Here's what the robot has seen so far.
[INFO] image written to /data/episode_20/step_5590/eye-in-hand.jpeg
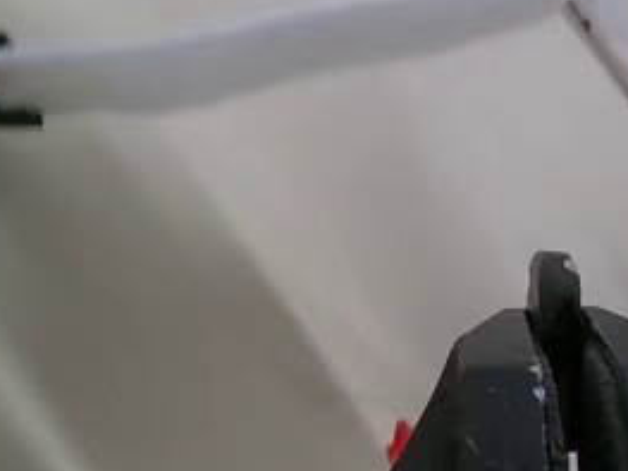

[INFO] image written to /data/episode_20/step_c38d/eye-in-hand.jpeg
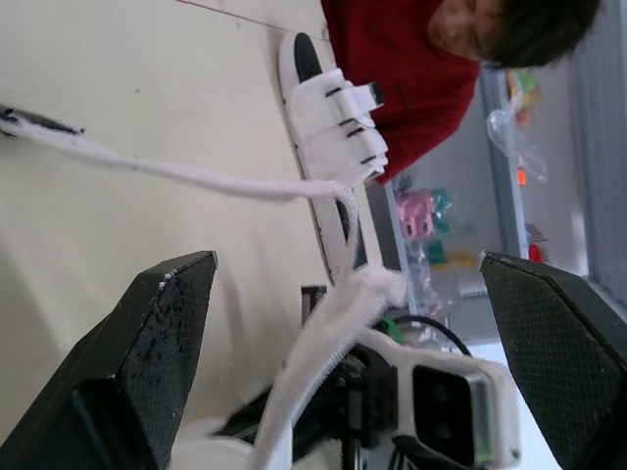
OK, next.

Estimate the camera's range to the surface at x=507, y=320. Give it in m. 0.088 metres.
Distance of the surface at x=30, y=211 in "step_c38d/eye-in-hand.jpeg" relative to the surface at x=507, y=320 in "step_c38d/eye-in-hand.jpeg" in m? 0.134 metres.
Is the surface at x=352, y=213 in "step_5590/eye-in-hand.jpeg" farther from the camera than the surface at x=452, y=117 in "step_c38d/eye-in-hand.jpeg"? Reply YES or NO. NO.
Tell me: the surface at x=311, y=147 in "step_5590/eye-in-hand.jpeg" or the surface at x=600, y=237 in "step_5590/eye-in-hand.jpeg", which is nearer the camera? The surface at x=311, y=147 in "step_5590/eye-in-hand.jpeg".
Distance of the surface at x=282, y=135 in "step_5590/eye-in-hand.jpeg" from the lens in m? 0.198 metres.
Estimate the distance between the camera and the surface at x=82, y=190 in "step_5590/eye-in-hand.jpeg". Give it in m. 0.154 metres.
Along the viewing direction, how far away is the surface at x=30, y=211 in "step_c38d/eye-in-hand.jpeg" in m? 0.113 metres.
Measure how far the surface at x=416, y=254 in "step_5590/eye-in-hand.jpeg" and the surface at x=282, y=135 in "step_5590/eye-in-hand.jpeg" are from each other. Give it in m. 0.039 metres.
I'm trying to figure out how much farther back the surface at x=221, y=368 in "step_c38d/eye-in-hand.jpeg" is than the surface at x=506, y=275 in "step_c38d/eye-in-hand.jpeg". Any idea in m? 0.102 metres.
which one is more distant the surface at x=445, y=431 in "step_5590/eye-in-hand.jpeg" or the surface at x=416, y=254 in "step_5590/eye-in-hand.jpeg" The surface at x=416, y=254 in "step_5590/eye-in-hand.jpeg".
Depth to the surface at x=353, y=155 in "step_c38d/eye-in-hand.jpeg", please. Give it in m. 0.351 metres.
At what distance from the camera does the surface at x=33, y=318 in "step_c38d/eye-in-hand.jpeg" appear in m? 0.110 metres.
